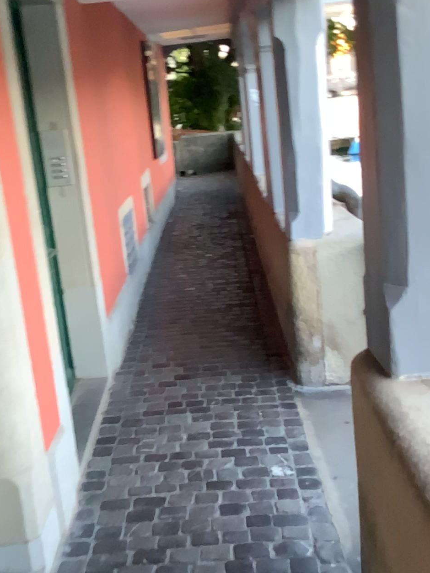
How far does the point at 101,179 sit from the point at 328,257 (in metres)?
1.41

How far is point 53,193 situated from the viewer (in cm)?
347

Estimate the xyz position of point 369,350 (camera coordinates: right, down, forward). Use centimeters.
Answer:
(38, 16, 183)

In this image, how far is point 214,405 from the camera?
3563mm

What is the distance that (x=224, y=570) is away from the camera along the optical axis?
7.48 ft

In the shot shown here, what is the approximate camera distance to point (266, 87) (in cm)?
345

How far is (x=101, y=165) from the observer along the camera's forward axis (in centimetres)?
417

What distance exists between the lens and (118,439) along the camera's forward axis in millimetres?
3253

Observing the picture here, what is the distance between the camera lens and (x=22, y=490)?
2245 mm

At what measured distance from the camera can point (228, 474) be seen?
114 inches

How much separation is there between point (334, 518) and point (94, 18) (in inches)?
117

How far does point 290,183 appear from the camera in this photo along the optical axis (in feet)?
11.6

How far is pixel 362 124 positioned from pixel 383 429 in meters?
0.70

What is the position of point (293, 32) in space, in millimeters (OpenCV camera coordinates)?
(352, -1146, 3307)

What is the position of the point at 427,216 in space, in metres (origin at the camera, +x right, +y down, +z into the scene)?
(0.48, -0.16, 1.69)
